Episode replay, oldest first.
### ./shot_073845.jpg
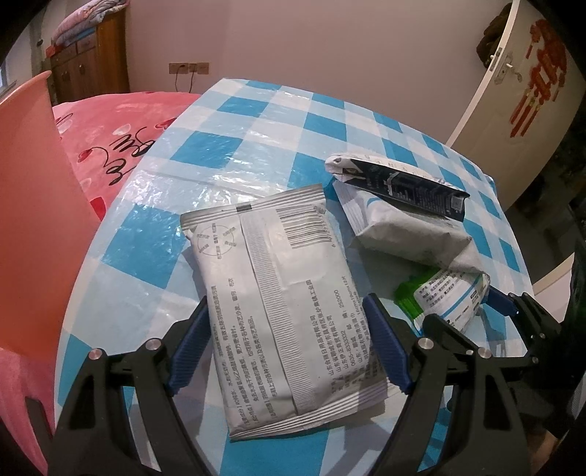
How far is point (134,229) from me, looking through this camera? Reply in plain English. Around 13.5 cm.
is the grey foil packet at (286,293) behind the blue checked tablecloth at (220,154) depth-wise no
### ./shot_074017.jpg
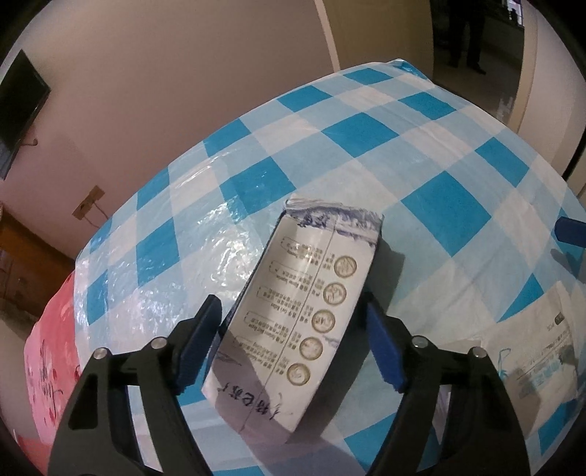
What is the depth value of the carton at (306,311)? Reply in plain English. Looks like 9.8 cm.
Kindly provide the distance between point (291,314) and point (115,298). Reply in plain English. Around 19.8 cm, point to point.
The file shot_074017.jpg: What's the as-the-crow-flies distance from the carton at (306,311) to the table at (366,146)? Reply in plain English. Best guess: 15.6 cm.
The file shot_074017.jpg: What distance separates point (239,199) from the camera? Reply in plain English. Depth: 18.8 cm.
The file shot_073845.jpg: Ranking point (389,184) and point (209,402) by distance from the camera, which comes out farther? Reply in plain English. Point (389,184) is the more distant one.
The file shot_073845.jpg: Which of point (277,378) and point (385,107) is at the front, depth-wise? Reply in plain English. I'd say point (277,378).
